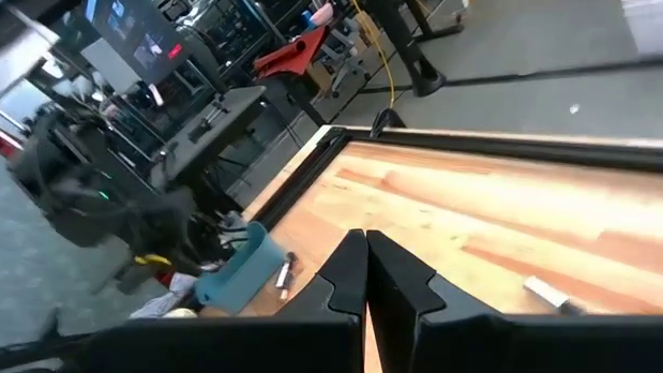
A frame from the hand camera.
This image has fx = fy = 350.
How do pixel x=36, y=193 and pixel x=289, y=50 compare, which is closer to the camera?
Pixel x=36, y=193.
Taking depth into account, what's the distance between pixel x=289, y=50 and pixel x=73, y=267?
Approx. 1.82 metres.
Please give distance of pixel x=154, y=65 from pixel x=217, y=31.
Approx. 2.57 metres.
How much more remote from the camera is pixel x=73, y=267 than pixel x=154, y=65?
Approx. 0.76 metres.
